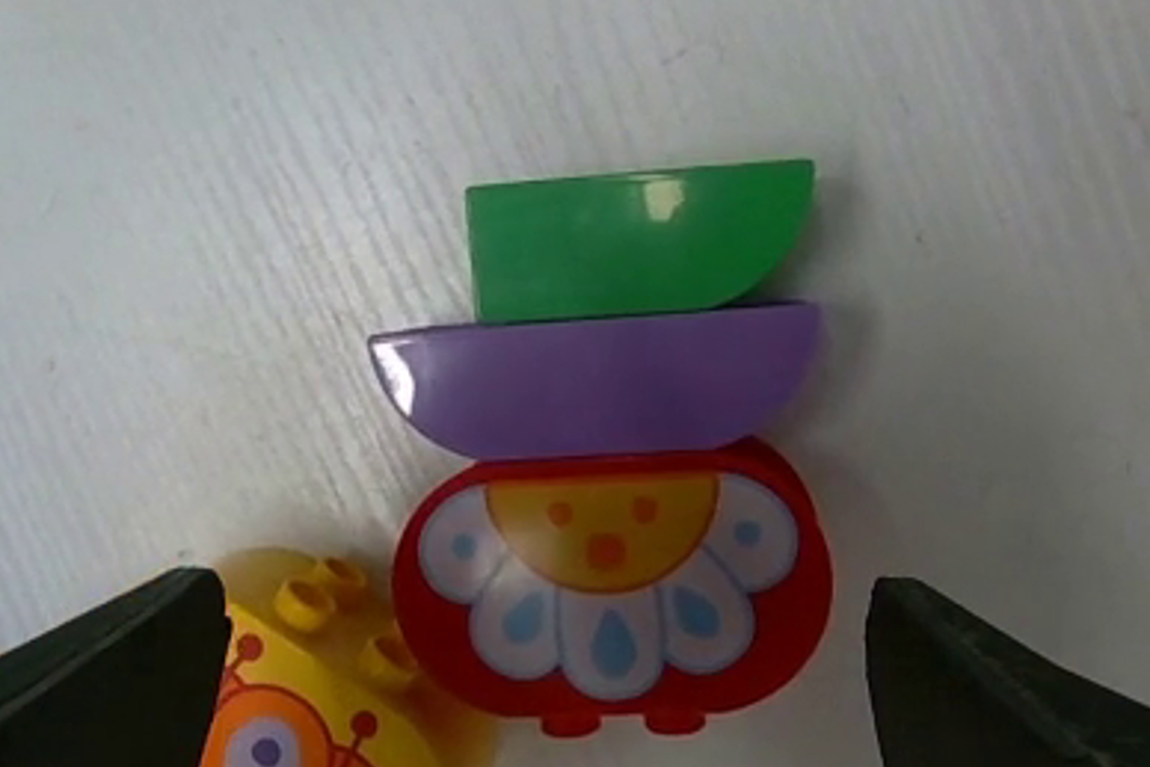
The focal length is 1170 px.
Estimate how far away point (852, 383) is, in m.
0.189
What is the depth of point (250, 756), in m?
0.179
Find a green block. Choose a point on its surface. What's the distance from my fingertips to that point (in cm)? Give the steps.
Where the fingertips would meet: pixel (540, 604), depth ≈ 14.9 cm
Green block: pixel (641, 241), depth ≈ 16.0 cm
Forward = object depth - fingertip depth = 16.0 - 14.9 = 1.1 cm
Right of the fingertips ≈ 1.3 cm
Down from the fingertips ≈ -4.9 cm
Straight-line distance = sqrt(forward^2 + right^2 + down^2) = sqrt(1.1^2 + 1.3^2 + (-4.9)^2) = 5.2 cm
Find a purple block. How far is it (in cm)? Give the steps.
Pixel: (659, 380)
Edge pixels: (393, 400), (806, 371)
Apparent size = sqrt((806 - 393)^2 + (400 - 371)^2) = 414 px
Physical size ≈ 5.9 cm
Distance = focal length * physical size / apparent size = 1170 * 5.9 / 414 = 16.7 cm
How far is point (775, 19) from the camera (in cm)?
18.3
